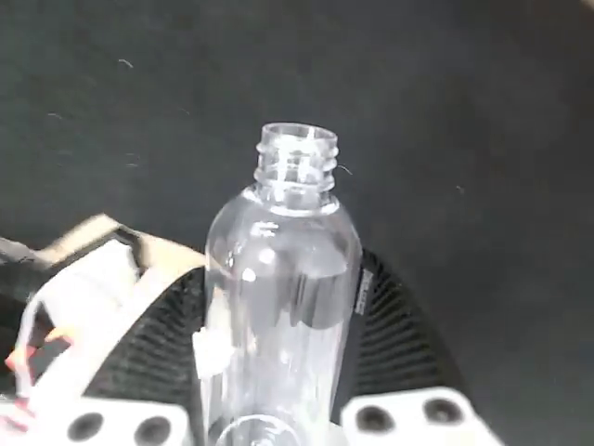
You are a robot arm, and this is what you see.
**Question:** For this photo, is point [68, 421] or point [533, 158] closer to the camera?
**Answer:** Point [68, 421]

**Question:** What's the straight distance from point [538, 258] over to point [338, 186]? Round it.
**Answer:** Around 4 inches

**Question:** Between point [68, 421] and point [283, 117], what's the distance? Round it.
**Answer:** Around 5 inches

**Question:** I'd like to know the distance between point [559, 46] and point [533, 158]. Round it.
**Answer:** Around 2 inches

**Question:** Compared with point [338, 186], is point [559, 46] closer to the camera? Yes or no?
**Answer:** Yes

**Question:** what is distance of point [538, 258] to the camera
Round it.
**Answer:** Around 8 inches

